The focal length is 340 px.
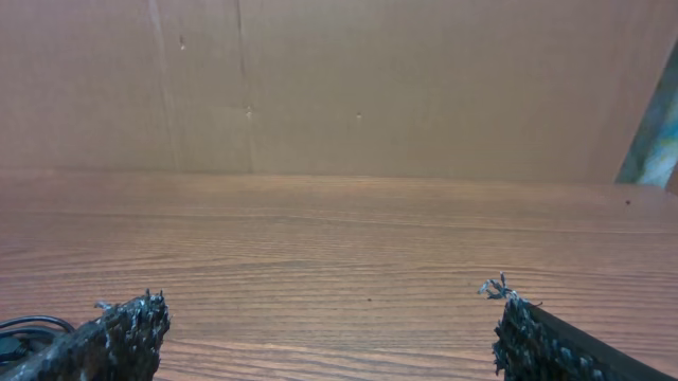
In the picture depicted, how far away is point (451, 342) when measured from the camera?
30.3cm

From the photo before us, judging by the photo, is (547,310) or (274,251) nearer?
(547,310)

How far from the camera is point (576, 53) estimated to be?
0.533 m

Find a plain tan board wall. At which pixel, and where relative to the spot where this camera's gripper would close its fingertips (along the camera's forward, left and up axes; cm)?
(424, 86), offset (47.3, -14.6, 20.5)

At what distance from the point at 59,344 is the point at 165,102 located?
2.024ft

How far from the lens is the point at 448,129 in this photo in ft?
1.951

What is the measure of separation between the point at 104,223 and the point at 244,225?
19.9 centimetres

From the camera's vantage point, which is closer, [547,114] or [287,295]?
[287,295]

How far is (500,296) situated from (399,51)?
390 millimetres

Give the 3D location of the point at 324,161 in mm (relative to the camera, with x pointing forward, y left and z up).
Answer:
(630, 21, 51)

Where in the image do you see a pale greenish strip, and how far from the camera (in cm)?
(655, 133), 57.8 cm

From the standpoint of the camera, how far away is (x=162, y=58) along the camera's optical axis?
1.869ft

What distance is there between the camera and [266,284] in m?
0.371

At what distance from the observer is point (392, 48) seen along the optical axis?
54.5cm

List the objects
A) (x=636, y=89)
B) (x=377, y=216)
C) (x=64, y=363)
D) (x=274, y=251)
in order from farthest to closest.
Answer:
(x=636, y=89) → (x=377, y=216) → (x=274, y=251) → (x=64, y=363)

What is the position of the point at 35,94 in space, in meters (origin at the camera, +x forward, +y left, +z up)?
(0.604, 0.534, 0.168)

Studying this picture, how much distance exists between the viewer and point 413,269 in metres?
0.394

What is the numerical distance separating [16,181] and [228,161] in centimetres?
37.2

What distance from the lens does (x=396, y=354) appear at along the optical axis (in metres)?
0.292
